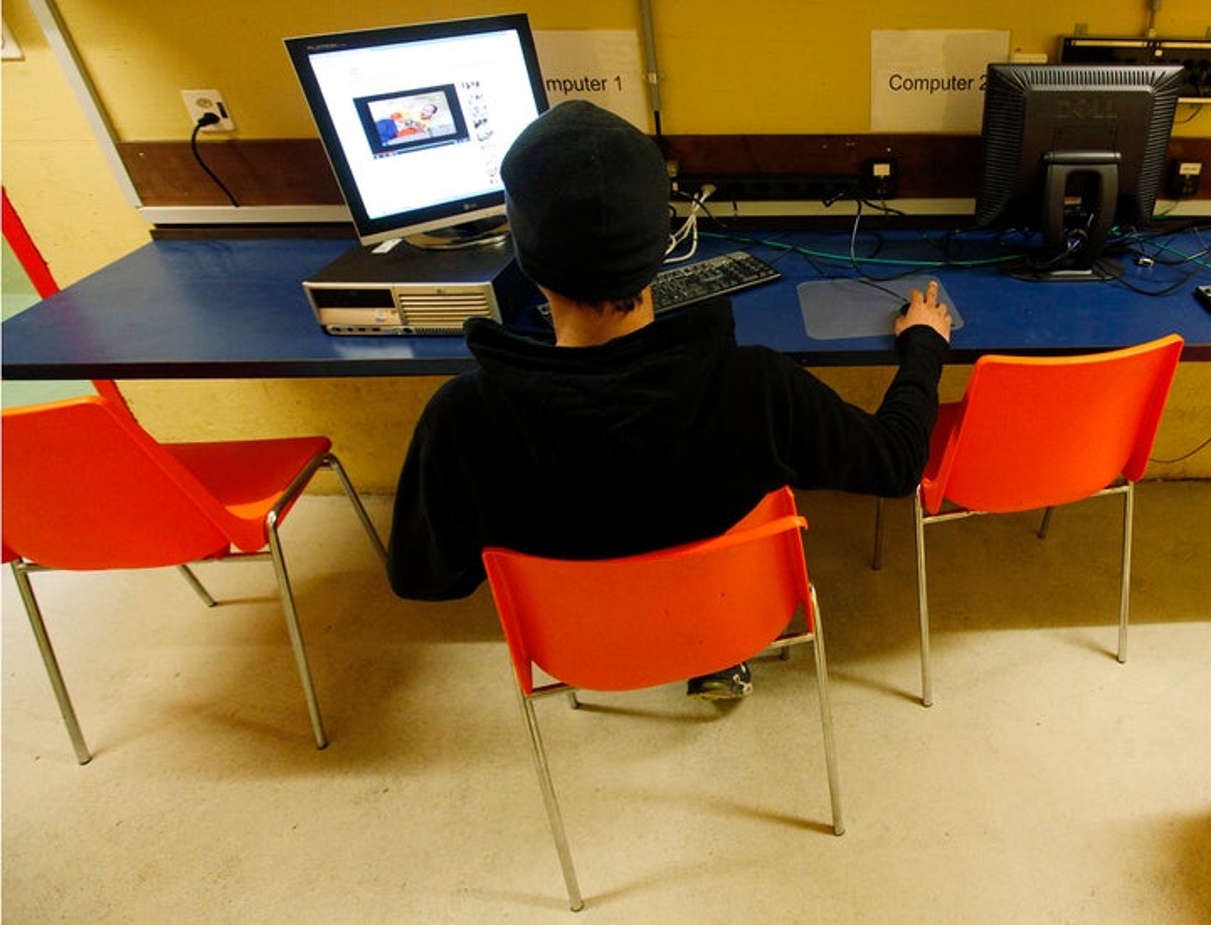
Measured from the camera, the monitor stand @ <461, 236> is 1.587 m away.
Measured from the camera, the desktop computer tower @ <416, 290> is 1.364 m away.
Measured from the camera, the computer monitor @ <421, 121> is 1.471 m away.
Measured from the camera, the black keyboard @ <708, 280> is 1.455 m away.
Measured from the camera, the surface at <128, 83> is 1.672 m away.
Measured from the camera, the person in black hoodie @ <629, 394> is 0.907 m away.
